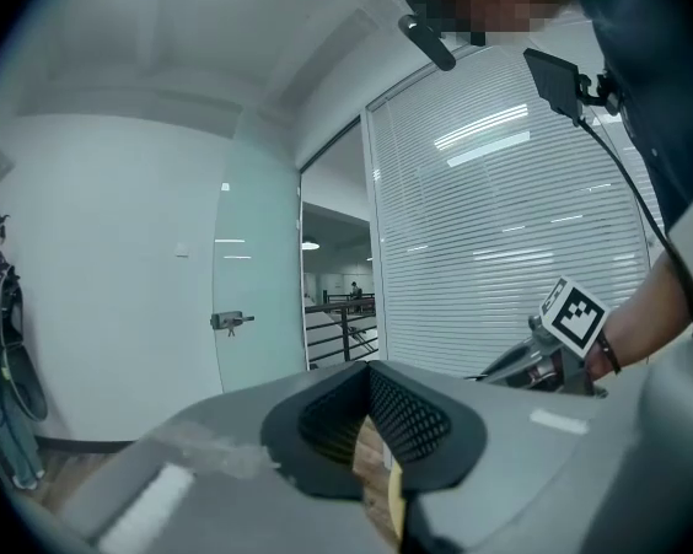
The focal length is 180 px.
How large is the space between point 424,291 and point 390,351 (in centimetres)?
35.7

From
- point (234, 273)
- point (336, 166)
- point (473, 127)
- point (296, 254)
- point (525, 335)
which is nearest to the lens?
point (525, 335)

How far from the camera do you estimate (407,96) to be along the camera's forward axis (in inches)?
30.85

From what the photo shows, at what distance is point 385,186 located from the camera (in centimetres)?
92.0

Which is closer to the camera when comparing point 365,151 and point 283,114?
point 365,151

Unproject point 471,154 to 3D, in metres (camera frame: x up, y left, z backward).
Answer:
(0.522, -0.530, -0.595)

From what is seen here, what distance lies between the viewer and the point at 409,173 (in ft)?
2.68

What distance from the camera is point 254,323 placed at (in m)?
1.01

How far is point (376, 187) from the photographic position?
95.9 cm

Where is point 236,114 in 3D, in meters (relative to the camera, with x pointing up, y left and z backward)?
(1.684, 1.199, -1.396)

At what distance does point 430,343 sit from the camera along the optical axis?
2.464ft

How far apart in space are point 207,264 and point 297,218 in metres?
0.87

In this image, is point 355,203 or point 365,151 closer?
point 365,151

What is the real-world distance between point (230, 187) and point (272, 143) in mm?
685

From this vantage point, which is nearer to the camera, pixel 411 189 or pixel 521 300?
pixel 521 300

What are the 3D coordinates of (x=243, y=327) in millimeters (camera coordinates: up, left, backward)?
(-273, 546, -918)

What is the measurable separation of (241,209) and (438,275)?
1.08 metres

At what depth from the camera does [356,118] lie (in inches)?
41.99

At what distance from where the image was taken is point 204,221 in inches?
47.98

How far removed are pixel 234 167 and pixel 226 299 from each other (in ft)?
2.35

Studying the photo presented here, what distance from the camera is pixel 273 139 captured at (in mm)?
1226

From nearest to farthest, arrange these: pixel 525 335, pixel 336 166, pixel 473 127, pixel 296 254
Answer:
pixel 525 335 < pixel 473 127 < pixel 296 254 < pixel 336 166

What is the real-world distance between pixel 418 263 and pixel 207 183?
5.533ft
